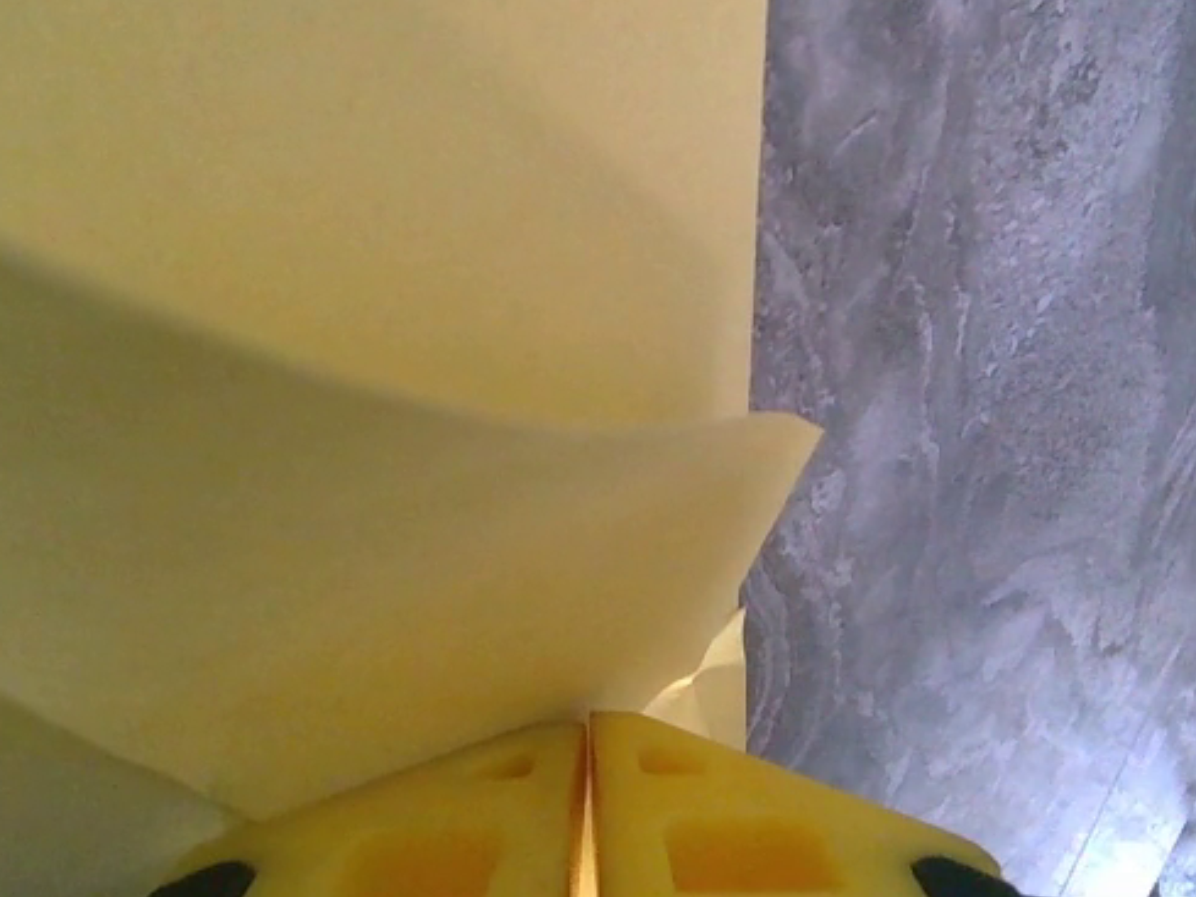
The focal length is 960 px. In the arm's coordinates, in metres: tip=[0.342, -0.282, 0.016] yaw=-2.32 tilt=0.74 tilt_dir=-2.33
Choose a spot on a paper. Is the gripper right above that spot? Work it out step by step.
Paper: at (258, 306)
Spot straight below the gripper: (566, 757)
Error right in the image ~ -0.024 m
Error up in the image ~ 0.053 m
Image right, in the arm's axes = (cos(yaw), sin(yaw)) = (cos(-2.32), sin(-2.32)) = (-0.681, -0.732)
Image up, in the arm's axes = (-sin(yaw), cos(yaw)) = (0.732, -0.681)
Move = error right * image right + error up * image up = -0.024 * (-0.681, -0.732) + 0.053 * (0.732, -0.681) = (0.055, -0.019) m
New position = tip + move = (0.342, -0.282) + (0.055, -0.019) = (0.397, -0.301) m
Length of the move = sqrt(0.055**2 + (-0.019)**2) = 0.058 m
Lined up (within 0.02 m)? 0.058 >= 0.02, so no
